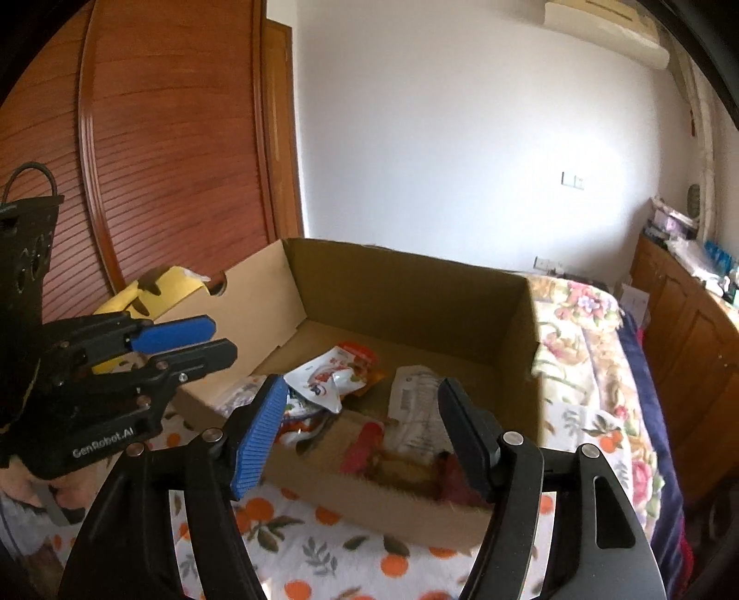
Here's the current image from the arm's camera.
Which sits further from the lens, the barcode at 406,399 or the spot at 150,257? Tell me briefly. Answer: The spot at 150,257.
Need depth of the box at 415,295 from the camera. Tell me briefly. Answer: About 0.316 meters from the camera.
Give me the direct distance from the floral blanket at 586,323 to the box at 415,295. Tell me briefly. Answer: Straight line: 0.860 meters.
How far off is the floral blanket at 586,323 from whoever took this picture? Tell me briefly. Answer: Around 0.771 meters.
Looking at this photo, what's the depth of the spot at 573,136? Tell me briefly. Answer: Maybe 1.123 meters.
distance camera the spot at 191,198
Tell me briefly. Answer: Somewhere near 0.750 meters.
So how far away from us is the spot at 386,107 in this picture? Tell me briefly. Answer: Around 1.546 meters.
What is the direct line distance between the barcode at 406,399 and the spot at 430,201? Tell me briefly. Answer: Close to 1.755 meters.
